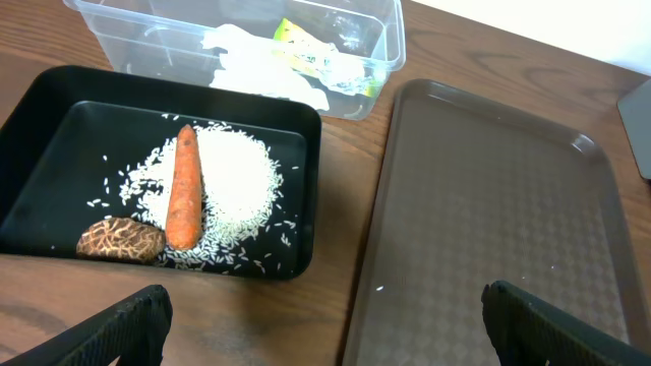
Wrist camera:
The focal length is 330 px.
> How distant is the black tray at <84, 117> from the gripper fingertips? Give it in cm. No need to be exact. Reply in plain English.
The straight-line distance between the gripper tips and the black tray at <84, 117> is 36 cm.
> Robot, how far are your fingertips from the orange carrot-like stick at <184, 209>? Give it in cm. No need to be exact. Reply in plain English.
The orange carrot-like stick at <184, 209> lies roughly 22 cm from the fingertips.
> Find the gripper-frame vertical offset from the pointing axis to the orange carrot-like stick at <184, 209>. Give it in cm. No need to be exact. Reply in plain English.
The up/down offset of the orange carrot-like stick at <184, 209> from the tool axis, in the tool frame, is 7 cm down.
